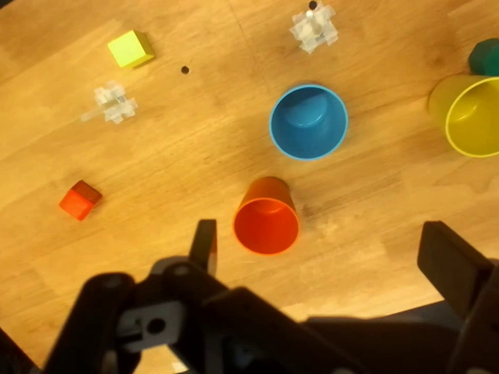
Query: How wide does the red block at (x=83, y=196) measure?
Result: 3.6 centimeters.
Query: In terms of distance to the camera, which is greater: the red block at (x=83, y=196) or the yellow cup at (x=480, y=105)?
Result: The red block.
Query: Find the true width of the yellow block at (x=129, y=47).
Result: 4.1 centimeters.
